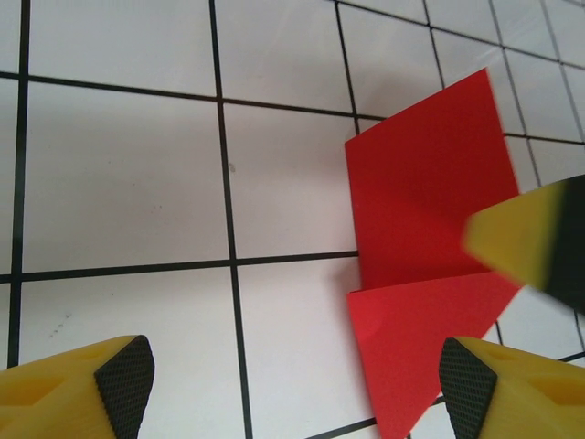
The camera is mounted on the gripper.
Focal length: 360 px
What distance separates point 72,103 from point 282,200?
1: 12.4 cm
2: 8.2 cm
1
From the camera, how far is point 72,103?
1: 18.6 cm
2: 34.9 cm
1
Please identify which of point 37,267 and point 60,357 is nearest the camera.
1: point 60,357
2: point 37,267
1
